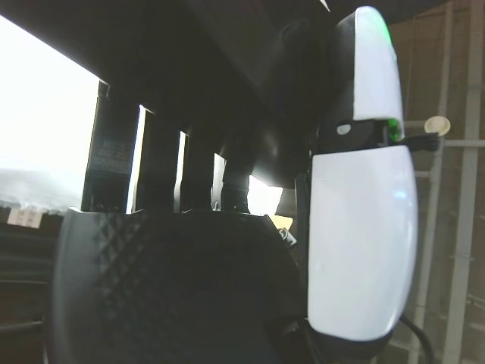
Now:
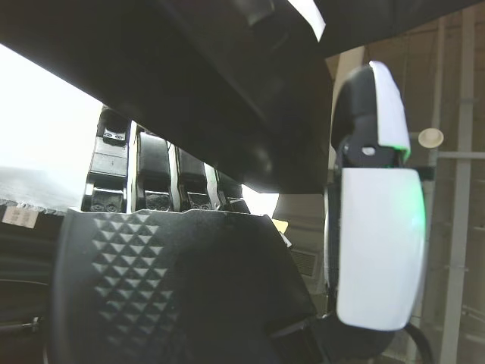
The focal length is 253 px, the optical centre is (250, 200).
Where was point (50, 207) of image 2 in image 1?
[53, 208]
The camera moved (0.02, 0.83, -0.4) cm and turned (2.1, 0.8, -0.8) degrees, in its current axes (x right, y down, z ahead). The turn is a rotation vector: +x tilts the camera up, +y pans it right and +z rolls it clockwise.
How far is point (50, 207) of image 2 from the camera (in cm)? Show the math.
Same point in image 1: (53, 208)
Lens distortion: too large to triangulate
Depth ≈ 31.6 cm
